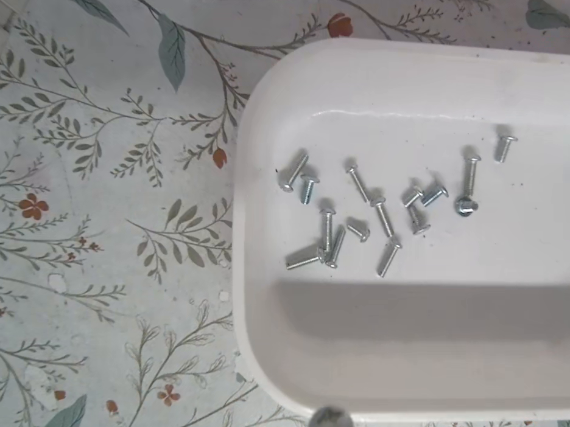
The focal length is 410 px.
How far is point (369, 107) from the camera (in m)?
0.239
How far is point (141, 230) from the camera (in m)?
0.240
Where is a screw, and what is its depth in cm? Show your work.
Location: (301, 162)
Edge pixels: (283, 190), (303, 150)
Span in pixels = √((303 - 283)² + (190 - 150)²) = 45 px
Real span ≈ 2.5 cm
Distance from the camera = focal length · real span / span in pixels = 410 · 2.5 / 45 = 22.8 cm
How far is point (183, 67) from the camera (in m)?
0.238
